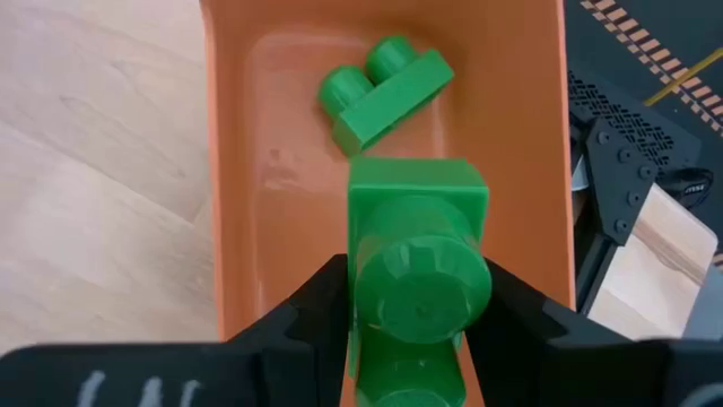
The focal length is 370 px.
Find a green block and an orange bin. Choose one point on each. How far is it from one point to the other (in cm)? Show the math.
Green block: pixel (367, 107), depth: about 16.9 cm
Orange bin: pixel (493, 123), depth: about 16.6 cm
Gap in the image plane: about 5.7 cm
Depth gap = 16.9 - 16.6 = 0.3 cm
Straight-line distance = sqrt(gap in the image plane^2 + depth gap^2) = sqrt(5.7^2 + 0.3^2) = 5.7 cm
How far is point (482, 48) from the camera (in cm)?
16.5
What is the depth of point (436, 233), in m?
0.068
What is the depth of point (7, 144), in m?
0.159
